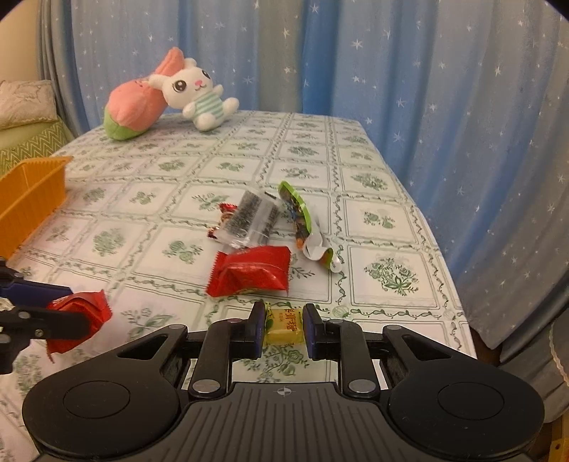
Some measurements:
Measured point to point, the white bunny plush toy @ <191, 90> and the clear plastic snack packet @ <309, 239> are 17.4 inches apart.
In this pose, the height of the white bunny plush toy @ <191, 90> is 5.1 inches.
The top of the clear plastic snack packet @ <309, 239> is 1.2 inches above the table.
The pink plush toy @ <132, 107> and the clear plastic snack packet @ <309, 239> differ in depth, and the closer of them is the clear plastic snack packet.
